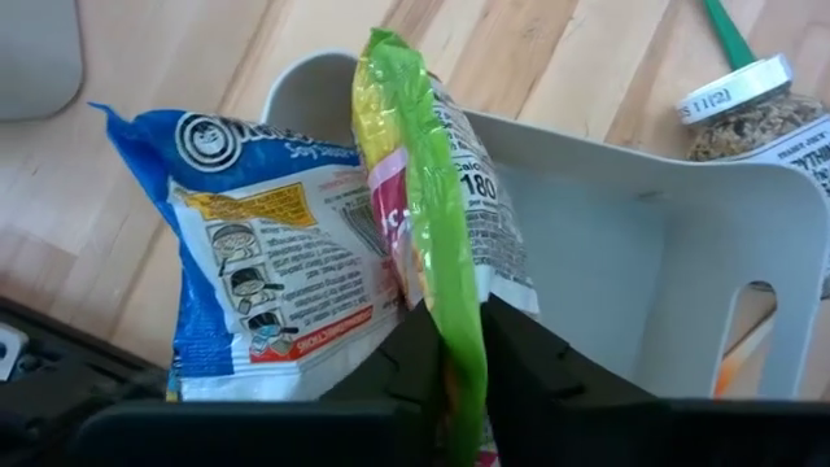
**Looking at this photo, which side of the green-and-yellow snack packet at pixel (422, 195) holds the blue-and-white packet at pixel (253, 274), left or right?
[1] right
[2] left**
2

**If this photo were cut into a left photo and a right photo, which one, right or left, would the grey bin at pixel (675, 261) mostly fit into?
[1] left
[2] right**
2

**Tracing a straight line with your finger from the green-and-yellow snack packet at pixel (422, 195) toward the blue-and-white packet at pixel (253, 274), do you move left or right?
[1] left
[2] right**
1

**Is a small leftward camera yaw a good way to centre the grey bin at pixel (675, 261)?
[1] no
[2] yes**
1

